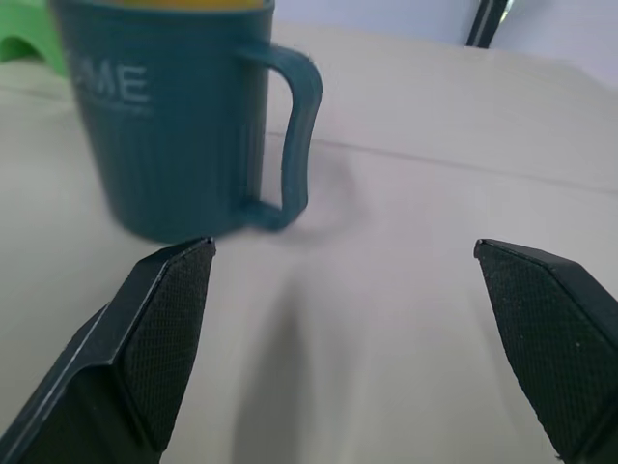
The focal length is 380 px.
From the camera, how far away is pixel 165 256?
0.08 m

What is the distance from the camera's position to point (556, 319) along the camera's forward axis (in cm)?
6.9

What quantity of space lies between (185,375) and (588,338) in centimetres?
7.4

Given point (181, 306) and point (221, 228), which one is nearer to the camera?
point (181, 306)

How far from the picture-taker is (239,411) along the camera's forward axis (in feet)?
0.40

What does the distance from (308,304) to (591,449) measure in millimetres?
106

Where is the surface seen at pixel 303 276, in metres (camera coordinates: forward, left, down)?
(0.170, 0.000, 0.020)

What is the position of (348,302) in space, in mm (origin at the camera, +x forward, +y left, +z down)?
(159, -18, 29)

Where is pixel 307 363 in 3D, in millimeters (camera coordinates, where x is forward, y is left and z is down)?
(137, -1, 47)

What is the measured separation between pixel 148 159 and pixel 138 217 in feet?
0.11

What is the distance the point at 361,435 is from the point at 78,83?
0.15 meters

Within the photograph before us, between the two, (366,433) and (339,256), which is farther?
(339,256)

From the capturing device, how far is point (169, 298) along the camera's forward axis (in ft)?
0.24

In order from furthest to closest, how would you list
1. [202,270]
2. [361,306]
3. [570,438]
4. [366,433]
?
[361,306] > [366,433] > [202,270] > [570,438]

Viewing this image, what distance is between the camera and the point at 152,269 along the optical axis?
0.07 metres

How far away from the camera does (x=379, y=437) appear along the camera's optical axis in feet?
0.39

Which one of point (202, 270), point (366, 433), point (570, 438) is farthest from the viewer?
point (366, 433)

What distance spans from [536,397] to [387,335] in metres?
0.07

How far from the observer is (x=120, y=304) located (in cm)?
6.4

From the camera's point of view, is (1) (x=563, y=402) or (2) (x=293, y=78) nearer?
(1) (x=563, y=402)

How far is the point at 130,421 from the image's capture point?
61mm

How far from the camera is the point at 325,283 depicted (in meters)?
0.17
